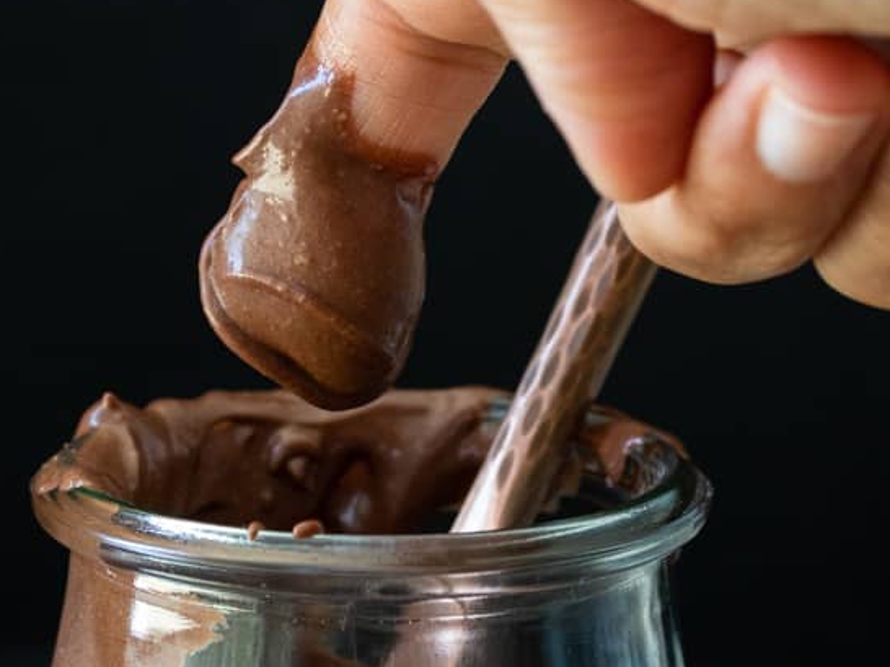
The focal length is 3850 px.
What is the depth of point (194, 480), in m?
0.420
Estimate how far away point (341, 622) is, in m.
0.374
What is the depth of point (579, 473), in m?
0.414
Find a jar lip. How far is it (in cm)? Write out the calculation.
Location: (387, 553)
Opposite edges: (62, 542), (700, 525)
Size in pixels = √((700 - 62)² + (542 - 525)²) = 638 px
Real size ≈ 6.2 cm
Depth = focal length · real size / size in pixels = 3850 · 6.2 / 638 = 37.4 cm
